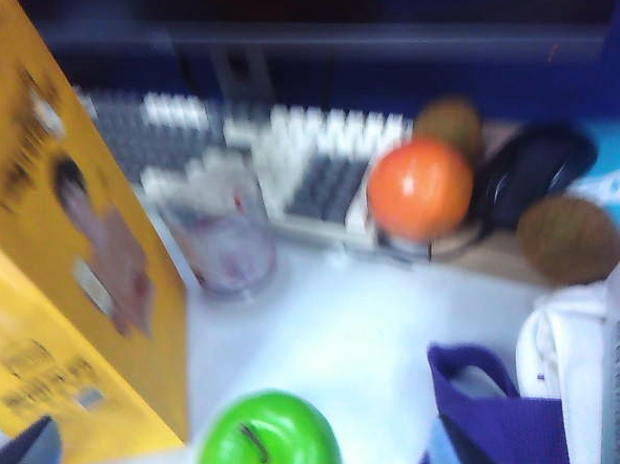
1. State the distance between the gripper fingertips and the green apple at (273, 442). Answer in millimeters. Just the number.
169
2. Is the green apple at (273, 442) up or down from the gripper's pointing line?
down
